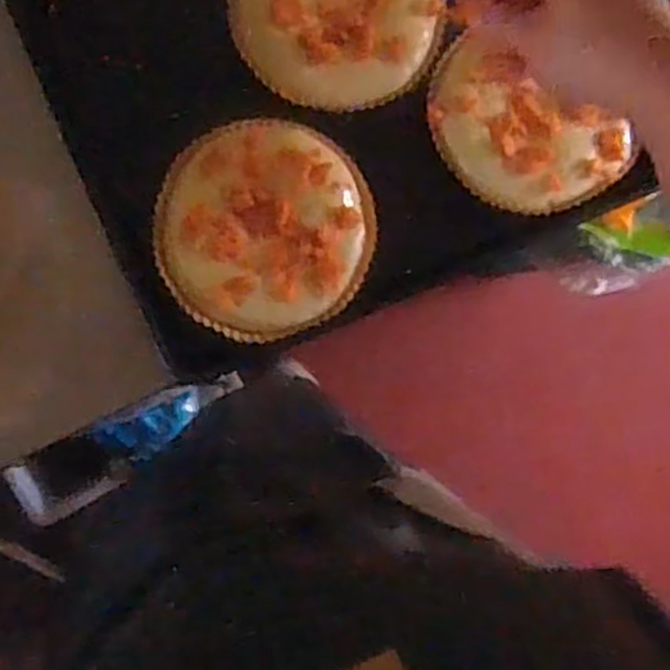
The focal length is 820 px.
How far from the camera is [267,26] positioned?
0.574 m

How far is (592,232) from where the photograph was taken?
112.8cm

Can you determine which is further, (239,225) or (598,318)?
(598,318)

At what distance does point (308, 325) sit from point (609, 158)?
247 mm

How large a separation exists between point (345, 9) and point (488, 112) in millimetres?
123

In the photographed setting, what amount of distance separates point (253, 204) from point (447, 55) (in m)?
0.176

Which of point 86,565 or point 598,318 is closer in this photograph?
point 86,565

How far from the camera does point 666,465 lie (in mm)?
1176

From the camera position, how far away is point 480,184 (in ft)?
1.986

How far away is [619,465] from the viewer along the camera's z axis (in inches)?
48.23

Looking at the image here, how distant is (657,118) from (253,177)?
254mm

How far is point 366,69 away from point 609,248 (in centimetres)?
63.6

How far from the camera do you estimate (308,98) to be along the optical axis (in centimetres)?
58.8

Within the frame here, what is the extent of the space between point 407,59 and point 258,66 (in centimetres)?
10.6

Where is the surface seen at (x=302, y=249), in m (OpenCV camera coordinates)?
(-0.024, -0.059, 0.569)

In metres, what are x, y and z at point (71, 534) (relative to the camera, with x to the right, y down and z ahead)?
(-0.188, 0.142, 0.568)

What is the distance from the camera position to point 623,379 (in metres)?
1.184

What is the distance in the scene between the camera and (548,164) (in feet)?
1.971

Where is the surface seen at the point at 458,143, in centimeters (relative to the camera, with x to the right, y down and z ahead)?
(8.6, -13.7, 60.0)

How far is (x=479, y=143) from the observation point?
59.9cm
